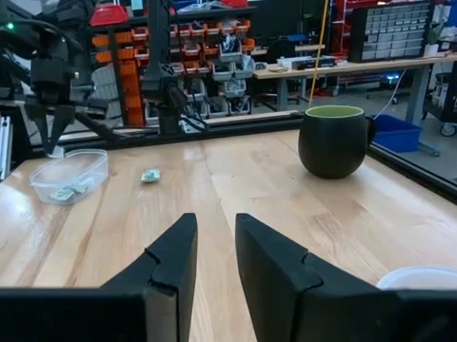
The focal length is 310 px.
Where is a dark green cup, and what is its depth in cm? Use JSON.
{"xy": [338, 129], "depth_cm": 45.6}
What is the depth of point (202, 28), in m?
2.245
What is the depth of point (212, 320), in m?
0.278
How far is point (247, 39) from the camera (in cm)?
230.6
